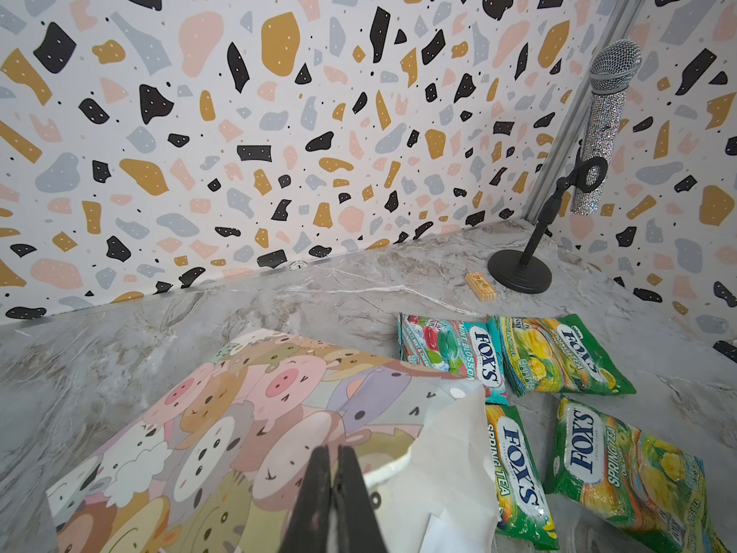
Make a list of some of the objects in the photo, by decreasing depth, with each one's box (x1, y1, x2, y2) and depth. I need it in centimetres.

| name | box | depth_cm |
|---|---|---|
| black microphone stand | [488, 149, 608, 294] | 59.6 |
| small yellow box | [466, 272, 497, 302] | 57.8 |
| green candy bag | [398, 313, 509, 405] | 44.1 |
| green candy bag | [488, 315, 635, 396] | 43.5 |
| silver glitter microphone | [571, 39, 641, 215] | 38.8 |
| green candy bag | [544, 399, 728, 553] | 32.7 |
| green candy bag | [485, 404, 559, 550] | 31.2 |
| cartoon animal paper bag | [47, 329, 481, 553] | 17.4 |

